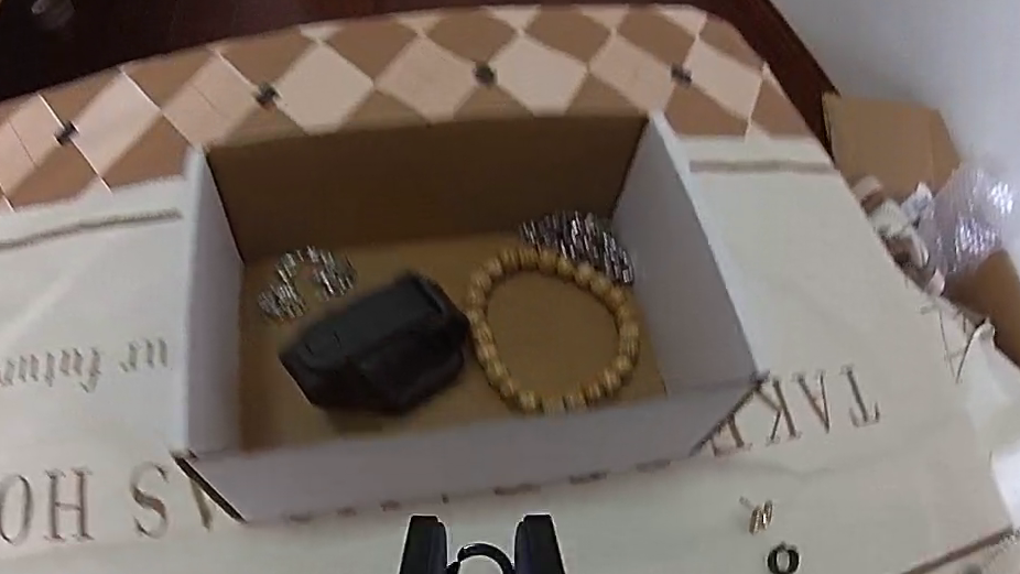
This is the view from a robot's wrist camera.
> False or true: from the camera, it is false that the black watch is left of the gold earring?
false
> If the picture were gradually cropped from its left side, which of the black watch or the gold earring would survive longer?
the gold earring
